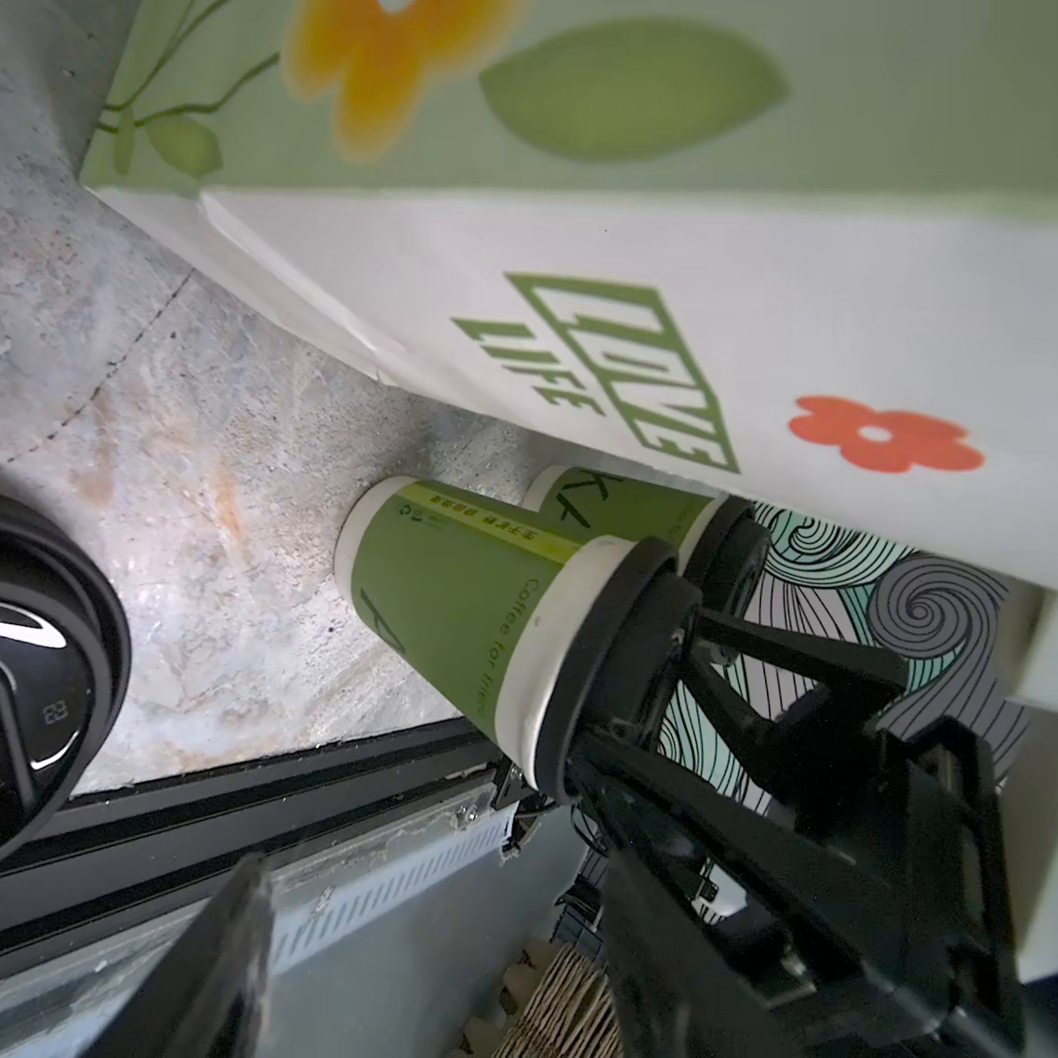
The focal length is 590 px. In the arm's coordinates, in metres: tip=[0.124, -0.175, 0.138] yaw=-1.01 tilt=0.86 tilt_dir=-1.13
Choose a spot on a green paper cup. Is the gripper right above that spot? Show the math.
Green paper cup: pixel (586, 504)
Spot straight below the gripper: (121, 585)
Offset right in the image ≈ 0.226 m
Offset up in the image ≈ -0.065 m (as if seen from straight overhead; perspective puts the point's pixel above the landing spot)
Image right, in the arm's axes = (cos(yaw), sin(yaw)) = (cos(-1.01), sin(-1.01)) = (0.532, -0.847)
Image up, in the arm's axes = (-sin(yaw), cos(yaw)) = (0.847, 0.532)
Move = offset right × image right + offset up × image up = 0.226 × (0.532, -0.847) + (-0.065) × (0.847, 0.532) = (0.065, -0.226) m
Goal = tip + move = (0.124, -0.175) + (0.065, -0.226) = (0.189, -0.401) m
Distance to move = √(0.065² + (-0.226)²) = 0.235 m
Lined up (within 0.02 m)? 0.235 ≥ 0.02, so no
